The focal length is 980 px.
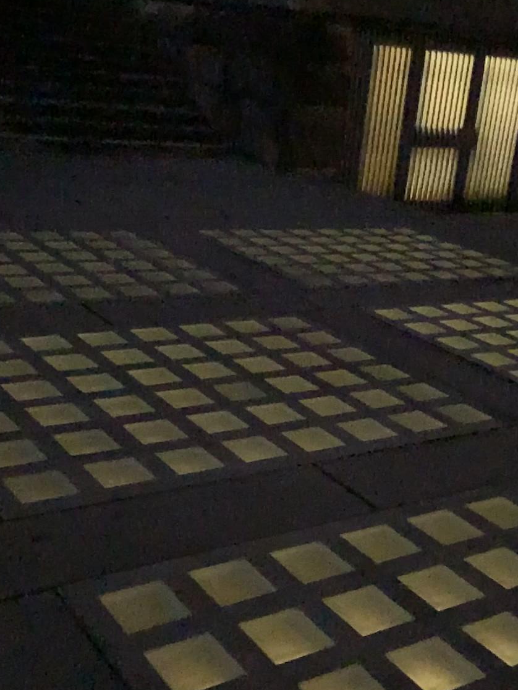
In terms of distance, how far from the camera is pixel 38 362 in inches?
163

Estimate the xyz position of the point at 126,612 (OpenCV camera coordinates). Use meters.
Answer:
(-0.34, 0.68, 2.51)

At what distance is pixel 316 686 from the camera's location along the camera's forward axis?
231 cm

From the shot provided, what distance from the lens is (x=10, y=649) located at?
232 centimetres

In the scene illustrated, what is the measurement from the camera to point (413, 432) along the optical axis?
12.7ft

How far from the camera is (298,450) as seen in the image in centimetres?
358

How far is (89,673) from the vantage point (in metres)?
2.27

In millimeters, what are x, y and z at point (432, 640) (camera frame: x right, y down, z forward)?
(450, 769, 2525)

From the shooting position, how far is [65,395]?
3851 mm

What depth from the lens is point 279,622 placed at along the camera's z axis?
2547 mm

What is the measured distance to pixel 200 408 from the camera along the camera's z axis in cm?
386

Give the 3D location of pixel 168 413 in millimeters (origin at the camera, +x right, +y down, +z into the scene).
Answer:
(-347, 265, 3783)
